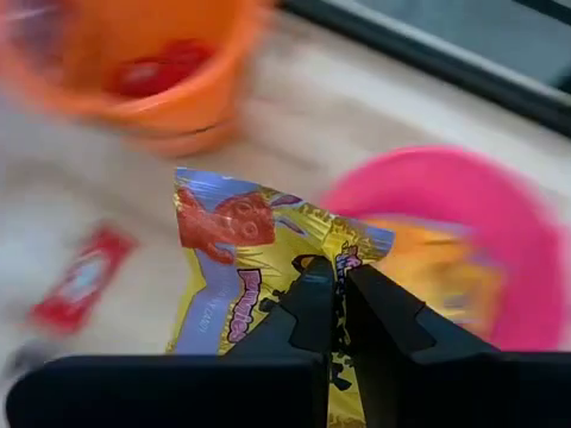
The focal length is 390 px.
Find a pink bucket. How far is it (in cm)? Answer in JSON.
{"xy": [489, 238], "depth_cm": 25.5}
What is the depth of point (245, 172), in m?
0.34
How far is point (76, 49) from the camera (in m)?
0.29
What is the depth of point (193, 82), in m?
0.21
